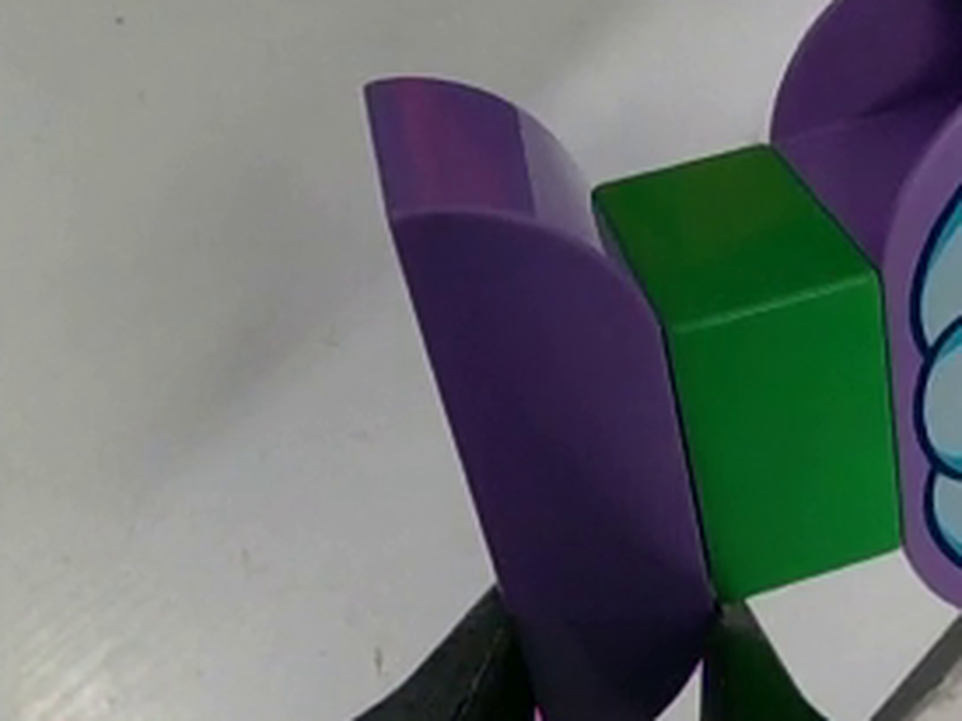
For the small green brick @ (764, 295), the width is 1.9 centimeters.
Physically, the small green brick @ (764, 295) is about 4.1 centimeters in length.
Measured from the camera, the purple curved brick @ (547, 351) is 11.3 centimeters away.
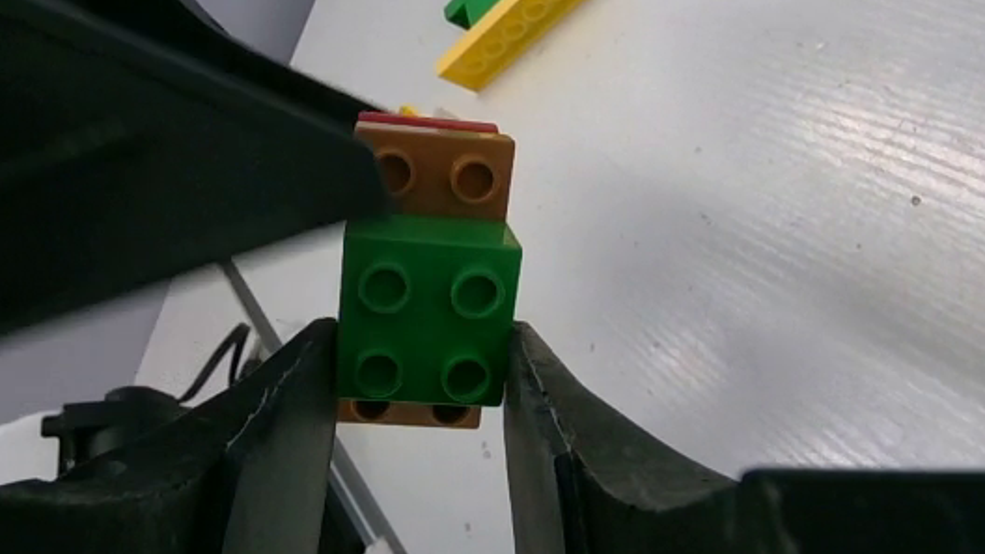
For the green brick @ (430, 284), the width is 3.1 centimeters.
Measured from the camera, the green brick @ (430, 284) is 13.2 centimeters away.
